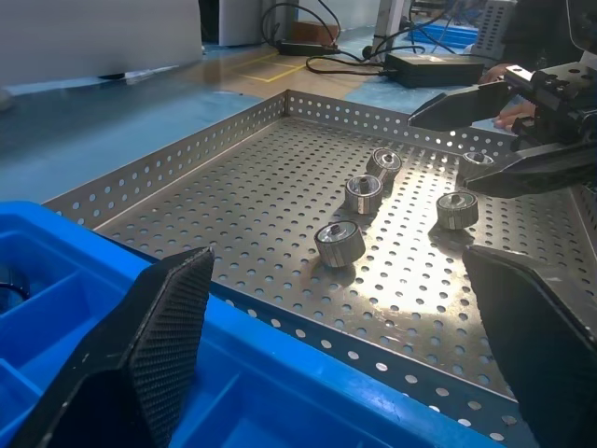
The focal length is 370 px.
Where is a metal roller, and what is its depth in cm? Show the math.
Position in the image: (339, 242)
Endpoints: (319, 251), (362, 236)
Span in the image = √((362 − 319)² + (251 − 236)²) = 46 px
Real span ≈ 3.4 cm
Depth = focal length × real span / span in the image = 370 × 3.4 / 46 = 27.3 cm
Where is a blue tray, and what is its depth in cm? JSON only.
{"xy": [324, 408], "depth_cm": 13.7}
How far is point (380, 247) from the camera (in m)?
0.306
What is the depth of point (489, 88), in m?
0.259
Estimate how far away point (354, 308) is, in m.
0.247
